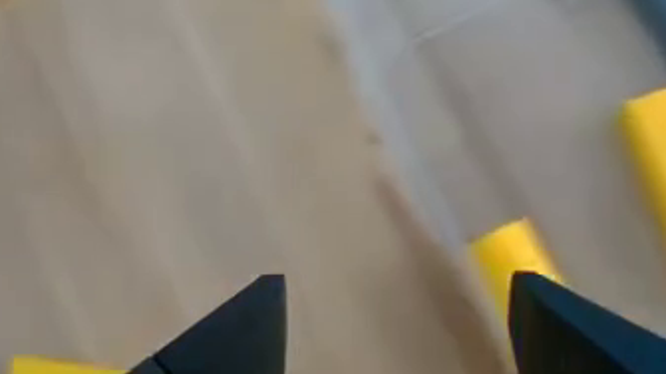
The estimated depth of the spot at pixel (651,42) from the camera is 28.0 cm.
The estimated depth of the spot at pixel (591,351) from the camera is 7.6 cm.
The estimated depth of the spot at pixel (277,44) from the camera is 28.9 cm.
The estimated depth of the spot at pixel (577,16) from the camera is 28.6 cm.
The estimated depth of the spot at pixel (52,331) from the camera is 26.1 cm.
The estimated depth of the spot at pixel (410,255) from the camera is 26.3 cm.
